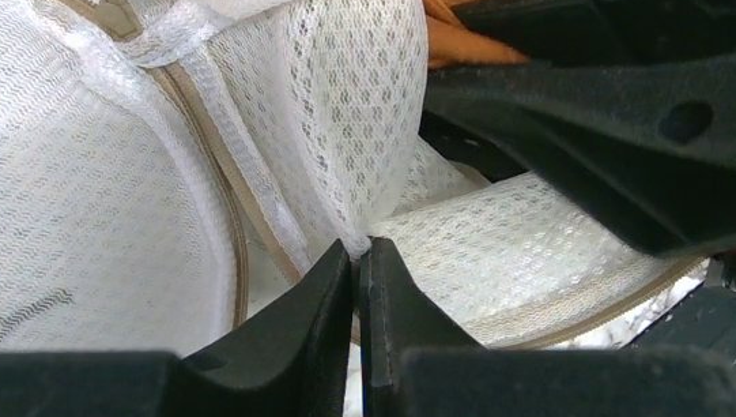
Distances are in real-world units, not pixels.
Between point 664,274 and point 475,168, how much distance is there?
0.194 feet

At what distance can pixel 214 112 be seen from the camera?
0.144 meters

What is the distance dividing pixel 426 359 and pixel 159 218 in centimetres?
14.9

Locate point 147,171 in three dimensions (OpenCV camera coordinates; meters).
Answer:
(-0.061, -0.011, 0.166)

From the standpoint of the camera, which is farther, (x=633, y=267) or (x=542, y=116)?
(x=633, y=267)

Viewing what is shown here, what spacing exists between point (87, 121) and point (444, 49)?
95 mm

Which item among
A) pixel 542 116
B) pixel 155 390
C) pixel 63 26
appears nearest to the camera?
pixel 155 390

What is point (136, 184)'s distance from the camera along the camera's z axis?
16.5cm

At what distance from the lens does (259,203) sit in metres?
0.152

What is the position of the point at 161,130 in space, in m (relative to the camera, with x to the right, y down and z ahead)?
(-0.056, -0.021, 0.161)

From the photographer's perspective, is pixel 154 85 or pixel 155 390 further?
pixel 154 85

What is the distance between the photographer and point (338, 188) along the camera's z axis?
0.437 feet

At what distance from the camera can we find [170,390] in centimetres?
3.3

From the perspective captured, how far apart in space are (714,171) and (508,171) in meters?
0.059

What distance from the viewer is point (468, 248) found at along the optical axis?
0.150 m

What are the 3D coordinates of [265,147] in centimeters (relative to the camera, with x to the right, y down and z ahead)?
(-2.4, -1.5, 14.1)

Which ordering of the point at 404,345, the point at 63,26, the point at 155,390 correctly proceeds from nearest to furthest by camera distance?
the point at 155,390
the point at 404,345
the point at 63,26

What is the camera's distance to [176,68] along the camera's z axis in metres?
0.145

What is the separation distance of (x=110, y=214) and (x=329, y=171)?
2.77 inches

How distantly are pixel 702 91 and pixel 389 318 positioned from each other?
0.062 meters

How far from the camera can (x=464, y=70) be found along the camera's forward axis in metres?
0.141

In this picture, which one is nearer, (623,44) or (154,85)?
(623,44)

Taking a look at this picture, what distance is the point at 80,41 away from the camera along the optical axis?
148 millimetres
